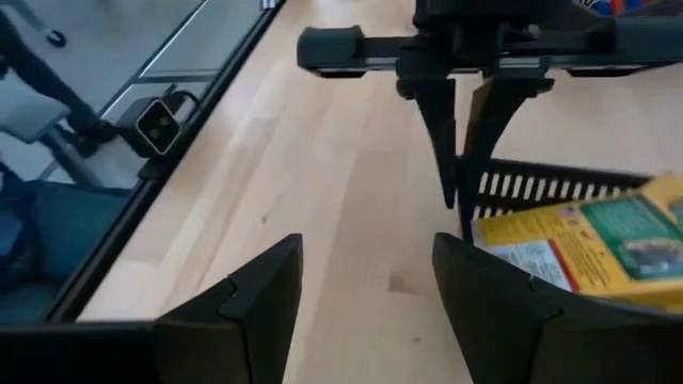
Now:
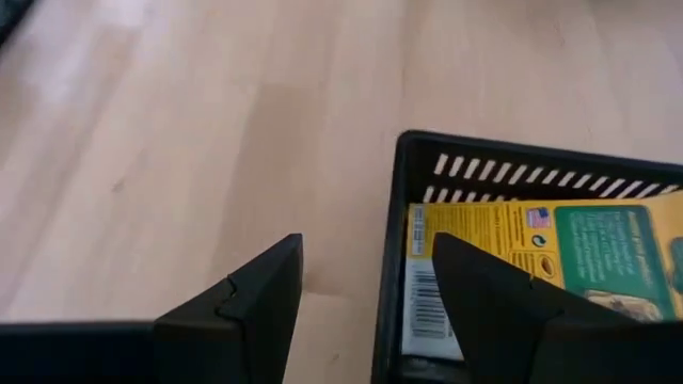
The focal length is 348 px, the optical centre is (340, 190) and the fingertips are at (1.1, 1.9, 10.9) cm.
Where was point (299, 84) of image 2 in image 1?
[387, 149]
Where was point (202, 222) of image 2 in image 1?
[319, 243]
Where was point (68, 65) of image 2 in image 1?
[234, 141]
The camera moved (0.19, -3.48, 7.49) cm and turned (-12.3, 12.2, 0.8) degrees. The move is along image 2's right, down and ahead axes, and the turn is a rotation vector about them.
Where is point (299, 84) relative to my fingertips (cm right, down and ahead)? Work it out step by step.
Match in image 1: (387, 149)
Lens distortion: small
Corrected for the turn = (387, 149) rotated by (12.3, -12.2, -0.8) degrees = (312, 70)
Shift in y = 70 - 84 = -14 px
Pixels from centre = 70 - 190 = -120 px
Depth = (focal length * move down - pixels from centre * move ahead) / shift = (348 * (-3.48) - (-120) * 7.49) / (-14) = (-1211.04 - (-898.8)) / (-14) = -312.24 / (-14) = 22.3 cm
Right of the camera = (x - centre x) * depth / focal length = (299 - 340) * 22.3 / 348 = -2.6 cm
Down from the camera = (y - centre y) * depth / focal length = (84 - 190) * 22.3 / 348 = -6.8 cm
Offset = (right, down, depth) - fingertips = (-2.6, -6.8, 22.3) - (1.1, 1.9, 10.9) = (-3.7, -8.7, 11.4) cm
Between the fingers? no
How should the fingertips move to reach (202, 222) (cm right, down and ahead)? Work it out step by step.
Match in image 1: (319, 243)
Lens distortion: small
Corrected for the turn = (319, 243) rotated by (12.3, -12.2, -0.8) degrees = (243, 169)
Shift in y = 169 - 222 = -53 px
Pixels from centre = 169 - 190 = -21 px
Depth = (focal length * move down - pixels from centre * move ahead) / shift = (348 * (-3.48) - (-21) * 7.49) / (-53) = (-1211.04 - (-157.29)) / (-53) = -1053.75 / (-53) = 19.9 cm
Right of the camera = (x - centre x) * depth / focal length = (202 - 340) * 19.9 / 348 = -7.9 cm
Down from the camera = (y - centre y) * depth / focal length = (222 - 190) * 19.9 / 348 = 1.8 cm
Offset = (right, down, depth) - fingertips = (-7.9, 1.8, 19.9) - (1.1, 1.9, 10.9) = (-9.0, -0.1, 9.0) cm
Between the fingers? no
